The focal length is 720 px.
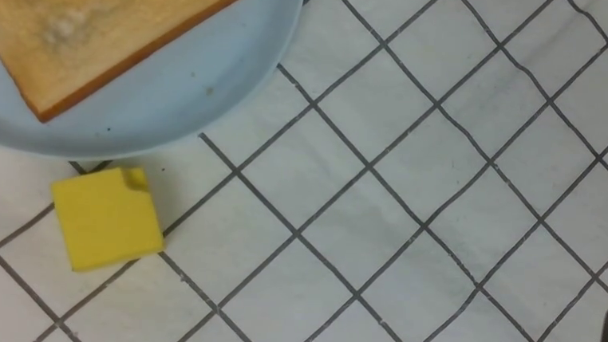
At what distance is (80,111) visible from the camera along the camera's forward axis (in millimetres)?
328

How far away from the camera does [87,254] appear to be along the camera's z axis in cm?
28.8

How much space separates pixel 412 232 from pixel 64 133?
163mm

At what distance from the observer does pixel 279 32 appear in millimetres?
335

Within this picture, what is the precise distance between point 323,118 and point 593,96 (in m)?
0.15

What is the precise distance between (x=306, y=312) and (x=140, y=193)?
3.70 inches

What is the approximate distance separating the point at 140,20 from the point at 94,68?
0.094ft

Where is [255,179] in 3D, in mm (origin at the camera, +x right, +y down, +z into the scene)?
(-22, 4, 337)

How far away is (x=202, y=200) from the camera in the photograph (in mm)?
332

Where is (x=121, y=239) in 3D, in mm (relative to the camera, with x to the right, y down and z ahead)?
(-71, 27, 291)

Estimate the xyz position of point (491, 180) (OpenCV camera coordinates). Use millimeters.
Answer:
(94, 5, 356)

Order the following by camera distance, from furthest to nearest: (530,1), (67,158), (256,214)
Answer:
1. (530,1)
2. (256,214)
3. (67,158)

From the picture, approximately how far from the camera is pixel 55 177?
32.2 centimetres

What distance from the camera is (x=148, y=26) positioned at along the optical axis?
0.32 meters

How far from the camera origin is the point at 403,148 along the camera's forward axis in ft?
1.15

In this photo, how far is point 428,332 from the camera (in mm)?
340

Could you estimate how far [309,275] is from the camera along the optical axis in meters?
0.33

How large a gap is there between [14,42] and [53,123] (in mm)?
36

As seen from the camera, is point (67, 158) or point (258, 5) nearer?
point (67, 158)

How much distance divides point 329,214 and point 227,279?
0.06m

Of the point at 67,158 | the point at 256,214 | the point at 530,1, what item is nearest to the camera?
the point at 67,158

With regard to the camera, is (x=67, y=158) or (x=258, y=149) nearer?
(x=67, y=158)

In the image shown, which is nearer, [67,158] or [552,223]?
[67,158]
